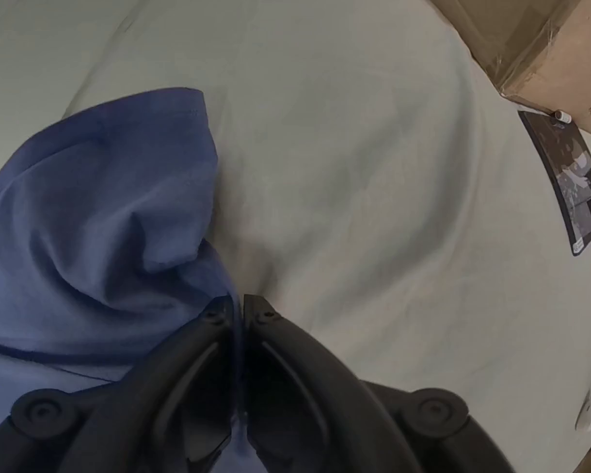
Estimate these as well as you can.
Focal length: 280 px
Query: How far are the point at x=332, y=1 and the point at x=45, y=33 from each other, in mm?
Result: The straight-line distance between the point at x=332, y=1 and the point at x=45, y=33 is 275 millimetres.
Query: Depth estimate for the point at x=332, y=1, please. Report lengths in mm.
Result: Relative to the camera, the point at x=332, y=1 sits at a depth of 193 millimetres.
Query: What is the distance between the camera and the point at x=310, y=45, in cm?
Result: The distance from the camera to the point at x=310, y=45 is 16.9 centimetres.
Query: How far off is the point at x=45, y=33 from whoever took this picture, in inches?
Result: From where the picture was taken, the point at x=45, y=33 is about 4.8 inches away.
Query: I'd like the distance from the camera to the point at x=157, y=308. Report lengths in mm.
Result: The camera sees the point at x=157, y=308 at a depth of 111 millimetres.
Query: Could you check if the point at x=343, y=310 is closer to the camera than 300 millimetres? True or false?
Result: true
